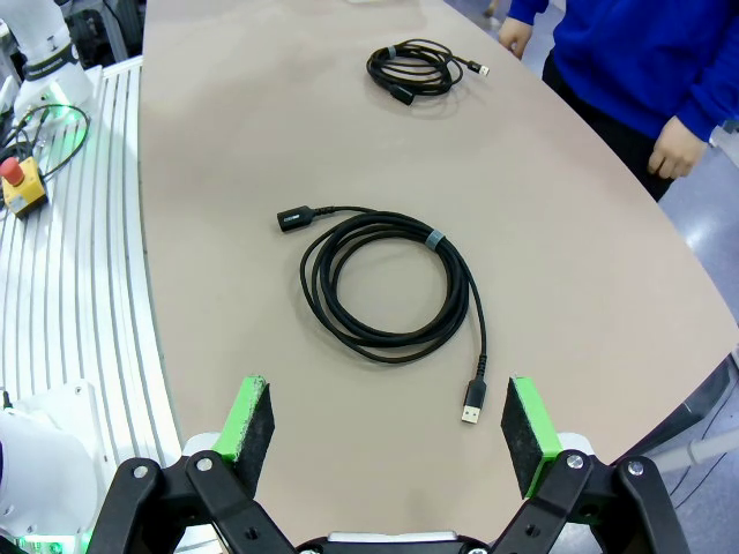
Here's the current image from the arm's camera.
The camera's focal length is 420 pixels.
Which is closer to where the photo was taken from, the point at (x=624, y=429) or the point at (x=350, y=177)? the point at (x=624, y=429)
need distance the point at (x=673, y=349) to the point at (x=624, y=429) approx. 119 millimetres
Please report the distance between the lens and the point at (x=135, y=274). approx. 523 millimetres
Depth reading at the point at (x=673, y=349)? approx. 359 millimetres
